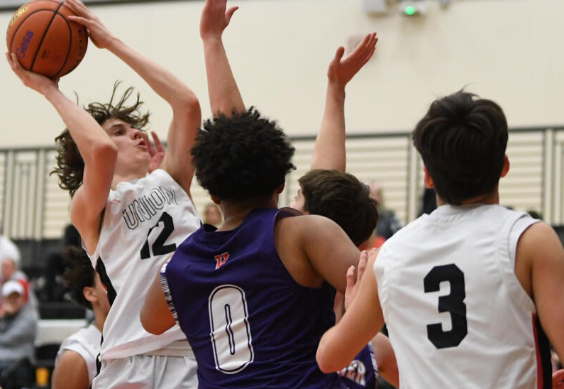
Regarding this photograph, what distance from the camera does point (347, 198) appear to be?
260 inches

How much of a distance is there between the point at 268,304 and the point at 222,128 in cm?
58

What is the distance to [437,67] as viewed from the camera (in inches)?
965

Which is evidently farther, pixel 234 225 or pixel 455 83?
pixel 455 83

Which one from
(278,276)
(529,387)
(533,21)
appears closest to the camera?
(529,387)

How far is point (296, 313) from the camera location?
5558 millimetres

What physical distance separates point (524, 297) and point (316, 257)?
99cm

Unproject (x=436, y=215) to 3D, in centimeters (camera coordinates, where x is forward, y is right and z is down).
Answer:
(502, 40, 5)

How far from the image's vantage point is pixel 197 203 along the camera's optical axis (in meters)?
26.3

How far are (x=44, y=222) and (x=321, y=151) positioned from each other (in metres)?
19.6

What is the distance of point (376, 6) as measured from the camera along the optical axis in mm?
24735

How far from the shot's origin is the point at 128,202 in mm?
7462

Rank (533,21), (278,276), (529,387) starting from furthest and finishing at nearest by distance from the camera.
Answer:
1. (533,21)
2. (278,276)
3. (529,387)

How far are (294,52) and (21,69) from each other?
18008 mm

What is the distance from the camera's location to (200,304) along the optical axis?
570cm

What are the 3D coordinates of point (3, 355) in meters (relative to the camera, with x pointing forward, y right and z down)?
(21.00, -3.01, 1.75)

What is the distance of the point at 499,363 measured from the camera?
15.3ft

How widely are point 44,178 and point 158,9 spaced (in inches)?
111

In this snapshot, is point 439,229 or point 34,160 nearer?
point 439,229

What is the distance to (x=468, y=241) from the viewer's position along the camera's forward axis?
4.82 m

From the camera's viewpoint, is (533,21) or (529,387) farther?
(533,21)

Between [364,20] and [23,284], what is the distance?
618cm

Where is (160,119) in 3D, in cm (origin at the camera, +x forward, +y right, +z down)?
(2532, -158, -97)
